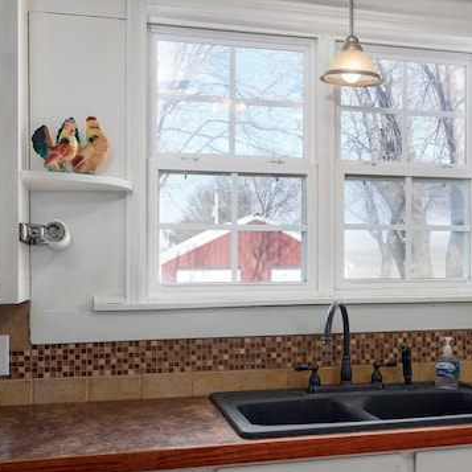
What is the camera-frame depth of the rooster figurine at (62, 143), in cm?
199.7
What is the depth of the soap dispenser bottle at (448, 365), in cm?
233.2
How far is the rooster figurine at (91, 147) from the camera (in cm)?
206.1
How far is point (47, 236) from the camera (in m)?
2.082
